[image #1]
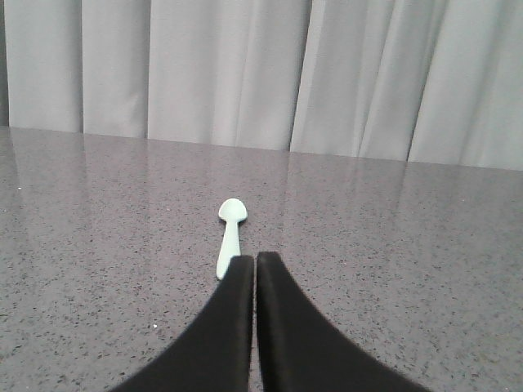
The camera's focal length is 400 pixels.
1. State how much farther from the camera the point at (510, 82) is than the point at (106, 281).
About 0.423 m
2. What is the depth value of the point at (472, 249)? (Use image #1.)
About 0.447 m
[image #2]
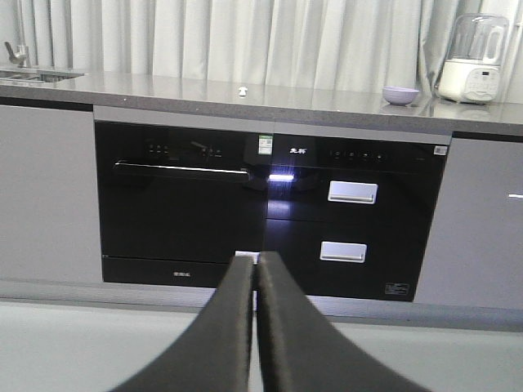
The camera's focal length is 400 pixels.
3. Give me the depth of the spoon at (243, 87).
About 1.597 m
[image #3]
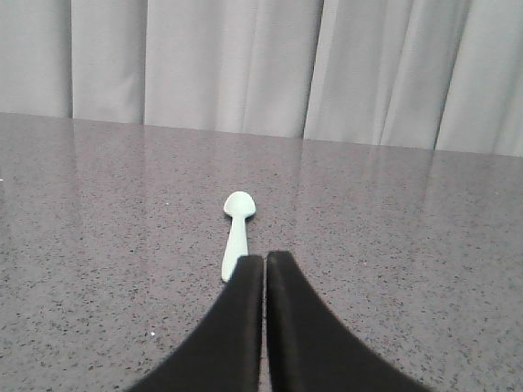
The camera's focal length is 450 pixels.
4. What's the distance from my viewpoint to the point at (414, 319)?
About 0.333 m
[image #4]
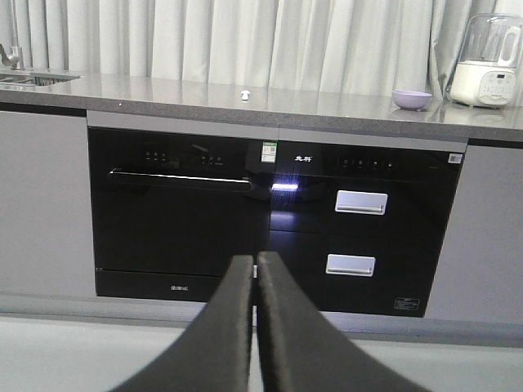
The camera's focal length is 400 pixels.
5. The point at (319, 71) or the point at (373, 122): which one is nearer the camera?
The point at (373, 122)
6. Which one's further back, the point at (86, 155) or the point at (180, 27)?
The point at (180, 27)
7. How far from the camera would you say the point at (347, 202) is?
About 1.269 m
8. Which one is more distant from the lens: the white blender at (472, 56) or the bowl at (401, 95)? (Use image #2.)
The white blender
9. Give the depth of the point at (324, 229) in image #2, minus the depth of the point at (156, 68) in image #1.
0.732 m
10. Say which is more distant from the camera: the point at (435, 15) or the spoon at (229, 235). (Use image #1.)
The point at (435, 15)
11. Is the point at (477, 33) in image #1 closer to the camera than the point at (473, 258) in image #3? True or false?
False
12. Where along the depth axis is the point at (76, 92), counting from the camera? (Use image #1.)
About 0.748 m
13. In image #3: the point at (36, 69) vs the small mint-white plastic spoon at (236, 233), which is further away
The point at (36, 69)
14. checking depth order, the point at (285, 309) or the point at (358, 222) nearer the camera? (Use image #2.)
The point at (285, 309)
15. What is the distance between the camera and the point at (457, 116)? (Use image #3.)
About 0.758 m
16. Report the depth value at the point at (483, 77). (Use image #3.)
About 0.730 m
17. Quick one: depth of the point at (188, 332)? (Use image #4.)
About 0.076 m
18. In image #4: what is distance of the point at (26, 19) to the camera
About 1.740 m
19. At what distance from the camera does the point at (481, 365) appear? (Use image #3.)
About 0.295 m
